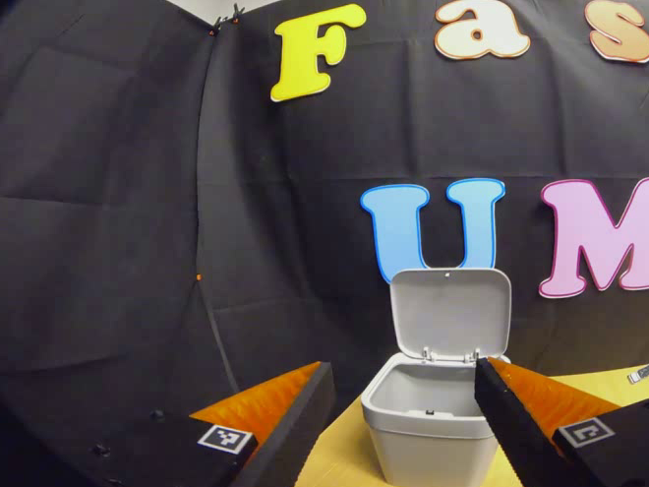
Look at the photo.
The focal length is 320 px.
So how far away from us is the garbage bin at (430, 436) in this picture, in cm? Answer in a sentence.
The depth of the garbage bin at (430, 436) is 35.3 centimeters.
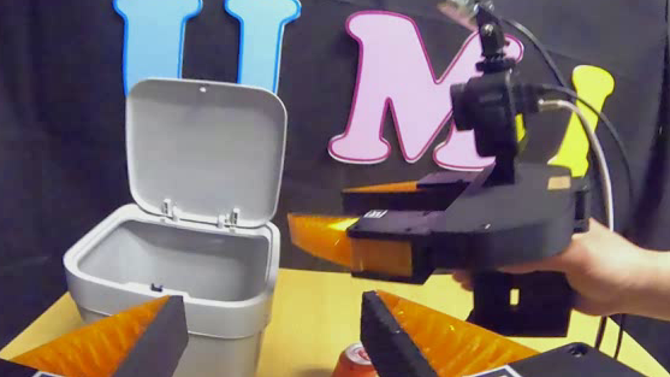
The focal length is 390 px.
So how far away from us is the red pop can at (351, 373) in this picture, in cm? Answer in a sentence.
The depth of the red pop can at (351, 373) is 47.8 centimeters.
